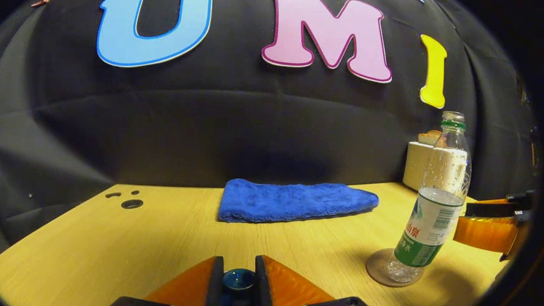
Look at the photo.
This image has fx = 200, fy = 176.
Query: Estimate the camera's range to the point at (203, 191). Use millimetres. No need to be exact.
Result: The camera is separated from the point at (203, 191) by 500 mm.
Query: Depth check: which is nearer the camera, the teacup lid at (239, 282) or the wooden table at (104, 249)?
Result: In the comparison between the teacup lid at (239, 282) and the wooden table at (104, 249), the closer to the camera is the teacup lid.
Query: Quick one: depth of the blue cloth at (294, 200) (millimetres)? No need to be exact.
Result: The z-distance from the camera to the blue cloth at (294, 200) is 413 mm.
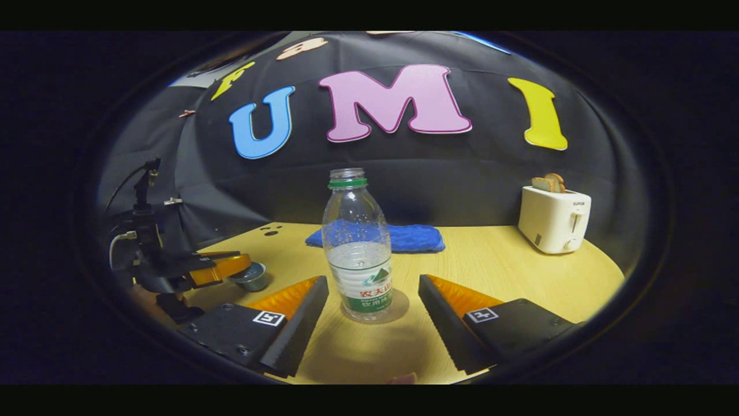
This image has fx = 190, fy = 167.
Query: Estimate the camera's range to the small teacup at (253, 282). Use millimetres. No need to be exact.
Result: The camera is separated from the small teacup at (253, 282) by 316 mm.
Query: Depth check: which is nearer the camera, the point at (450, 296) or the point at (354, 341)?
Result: In the comparison between the point at (450, 296) and the point at (354, 341), the closer to the camera is the point at (450, 296).
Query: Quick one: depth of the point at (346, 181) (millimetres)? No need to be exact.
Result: The z-distance from the camera to the point at (346, 181) is 186 mm.
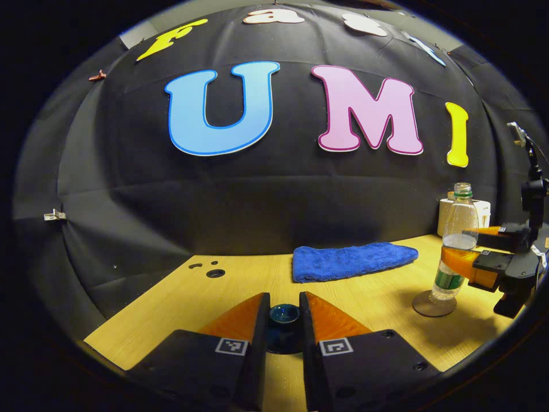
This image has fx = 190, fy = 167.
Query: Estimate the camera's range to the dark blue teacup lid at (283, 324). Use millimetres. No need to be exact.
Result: The camera is separated from the dark blue teacup lid at (283, 324) by 96 mm.
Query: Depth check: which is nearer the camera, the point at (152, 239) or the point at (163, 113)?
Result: In the comparison between the point at (152, 239) and the point at (163, 113), the closer to the camera is the point at (163, 113).
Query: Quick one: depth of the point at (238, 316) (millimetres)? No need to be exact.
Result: The z-distance from the camera to the point at (238, 316) is 96 mm.
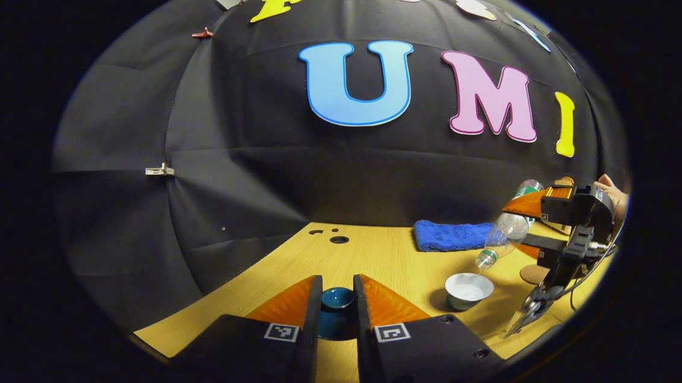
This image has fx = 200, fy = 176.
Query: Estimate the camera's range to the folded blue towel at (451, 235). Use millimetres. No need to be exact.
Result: The camera is separated from the folded blue towel at (451, 235) by 485 mm.
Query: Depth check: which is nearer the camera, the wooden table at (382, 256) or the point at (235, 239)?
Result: In the comparison between the wooden table at (382, 256) and the point at (235, 239), the closer to the camera is the wooden table at (382, 256).
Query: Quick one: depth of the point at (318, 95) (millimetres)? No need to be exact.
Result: The z-distance from the camera to the point at (318, 95) is 459 mm.
